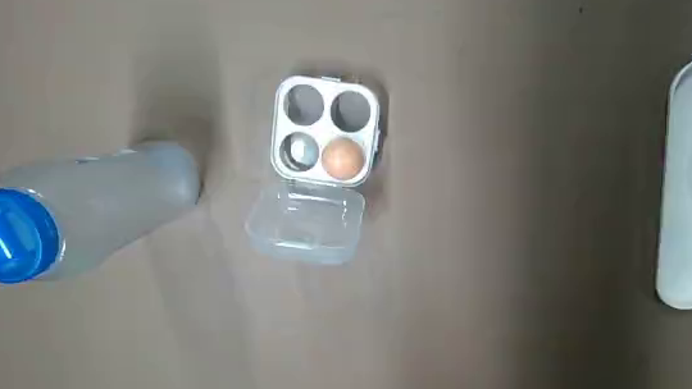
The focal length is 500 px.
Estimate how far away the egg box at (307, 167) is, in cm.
51.5
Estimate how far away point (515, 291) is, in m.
0.569
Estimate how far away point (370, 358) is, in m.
0.604
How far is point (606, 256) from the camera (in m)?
0.552
